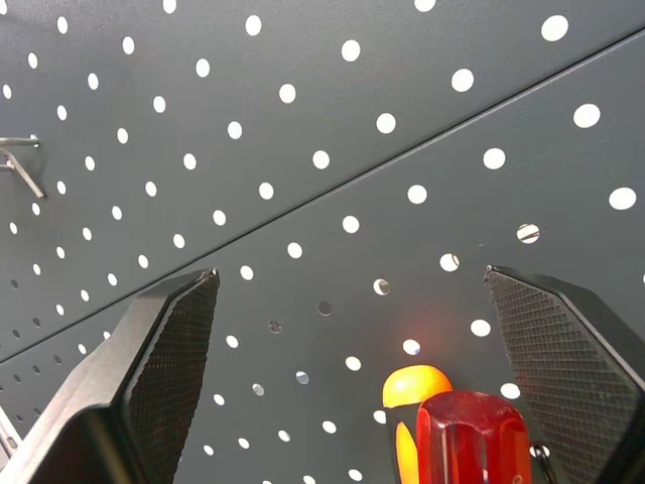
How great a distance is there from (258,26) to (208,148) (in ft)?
0.149

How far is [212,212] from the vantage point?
15.5 cm

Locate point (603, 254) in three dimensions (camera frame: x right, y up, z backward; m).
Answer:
(0.079, -0.003, -0.111)

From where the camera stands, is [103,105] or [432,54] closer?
[432,54]

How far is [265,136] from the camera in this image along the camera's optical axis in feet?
0.455

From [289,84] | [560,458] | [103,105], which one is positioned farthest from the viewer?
[103,105]

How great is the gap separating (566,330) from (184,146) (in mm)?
135

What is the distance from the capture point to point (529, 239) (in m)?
0.117

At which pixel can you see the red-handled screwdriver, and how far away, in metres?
(474, 440), 0.102 metres

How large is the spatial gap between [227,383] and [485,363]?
0.354ft

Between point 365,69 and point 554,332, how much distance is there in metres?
0.090

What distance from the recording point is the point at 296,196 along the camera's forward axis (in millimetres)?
141

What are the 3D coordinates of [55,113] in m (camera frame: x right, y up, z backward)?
(-0.115, 0.057, -0.169)

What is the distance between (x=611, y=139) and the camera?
10.3 cm

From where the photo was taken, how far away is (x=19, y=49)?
166 mm

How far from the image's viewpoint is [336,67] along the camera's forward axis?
125 millimetres

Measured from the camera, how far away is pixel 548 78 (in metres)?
0.106

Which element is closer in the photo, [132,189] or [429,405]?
[429,405]
